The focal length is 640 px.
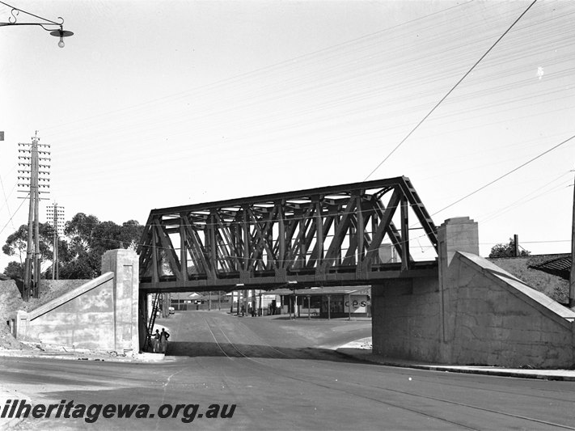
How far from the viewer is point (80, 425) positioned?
1215cm

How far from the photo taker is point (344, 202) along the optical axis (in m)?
41.7

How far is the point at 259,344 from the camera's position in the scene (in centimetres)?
5661

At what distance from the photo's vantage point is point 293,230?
44123mm

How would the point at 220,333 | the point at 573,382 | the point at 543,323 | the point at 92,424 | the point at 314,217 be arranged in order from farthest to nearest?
1. the point at 220,333
2. the point at 314,217
3. the point at 543,323
4. the point at 573,382
5. the point at 92,424

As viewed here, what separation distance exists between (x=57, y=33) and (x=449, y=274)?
2354 centimetres

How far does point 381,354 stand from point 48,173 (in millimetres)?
33580

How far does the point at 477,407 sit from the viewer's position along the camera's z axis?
14.3 meters

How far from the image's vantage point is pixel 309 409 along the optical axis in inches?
553

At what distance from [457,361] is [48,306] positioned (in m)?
26.4

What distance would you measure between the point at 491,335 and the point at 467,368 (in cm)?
257

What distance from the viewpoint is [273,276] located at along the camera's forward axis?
4279 cm

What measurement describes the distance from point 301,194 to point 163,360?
13858 millimetres

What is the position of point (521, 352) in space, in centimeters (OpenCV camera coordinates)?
(1047, 612, 2840)

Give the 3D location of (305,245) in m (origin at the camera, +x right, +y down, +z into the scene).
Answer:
(1.20, 2.01, 42.71)

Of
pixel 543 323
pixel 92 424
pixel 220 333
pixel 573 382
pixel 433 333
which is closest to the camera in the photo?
pixel 92 424

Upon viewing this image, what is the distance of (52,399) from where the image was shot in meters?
15.1

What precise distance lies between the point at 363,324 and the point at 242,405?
65975mm

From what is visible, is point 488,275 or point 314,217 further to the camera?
point 314,217

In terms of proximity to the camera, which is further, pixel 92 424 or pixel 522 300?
pixel 522 300

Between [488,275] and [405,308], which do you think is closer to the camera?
[488,275]

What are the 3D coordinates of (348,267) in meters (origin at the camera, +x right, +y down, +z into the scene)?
(3.86, 3.25, 39.85)

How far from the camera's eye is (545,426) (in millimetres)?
11748
